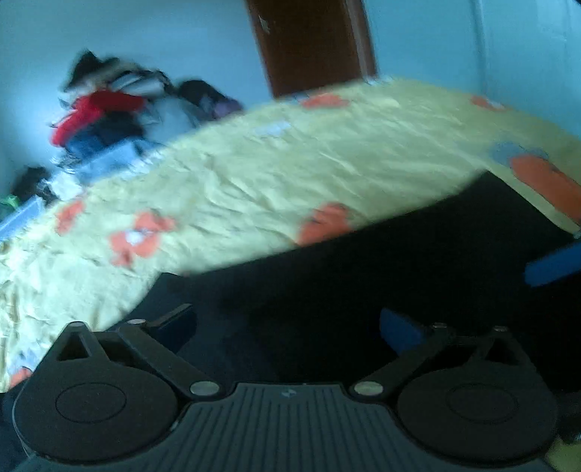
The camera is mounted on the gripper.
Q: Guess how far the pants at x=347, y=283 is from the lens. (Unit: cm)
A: 16.0 centimetres
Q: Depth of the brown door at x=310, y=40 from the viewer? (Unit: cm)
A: 190.5 centimetres
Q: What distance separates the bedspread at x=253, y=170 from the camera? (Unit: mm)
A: 331 millimetres
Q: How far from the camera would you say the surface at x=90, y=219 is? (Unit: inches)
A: 14.9 inches
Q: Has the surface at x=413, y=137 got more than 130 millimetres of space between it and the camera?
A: Yep
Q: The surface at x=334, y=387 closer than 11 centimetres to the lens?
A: Yep
